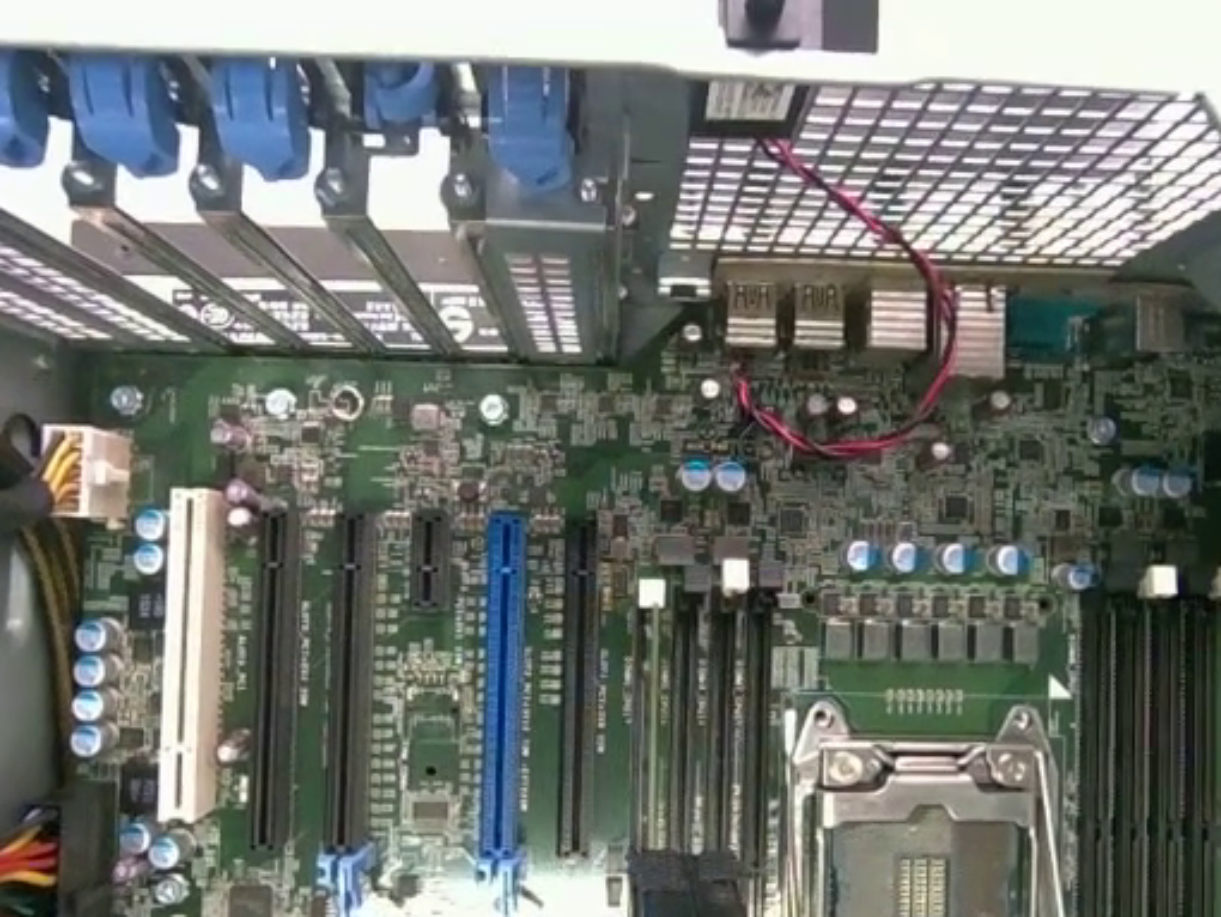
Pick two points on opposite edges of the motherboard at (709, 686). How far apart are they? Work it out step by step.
True size ≈ 28.4 cm
Edge pixels: (85, 723), (1125, 662)
Size in pixels = √((1125 - 85)² + (723 - 662)²) = 1042 px
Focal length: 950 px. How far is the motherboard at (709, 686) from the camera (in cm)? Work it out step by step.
Distance from the camera = focal length · true size / size in pixels = 950 · 28.4 / 1042 = 25.9 cm
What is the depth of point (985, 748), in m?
0.257
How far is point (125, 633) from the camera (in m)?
0.254
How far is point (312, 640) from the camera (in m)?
0.257
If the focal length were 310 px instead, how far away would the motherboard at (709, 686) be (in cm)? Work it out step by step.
Distance from the camera = focal length · true size / size in pixels = 310 · 28.4 / 1042 = 8.4 cm
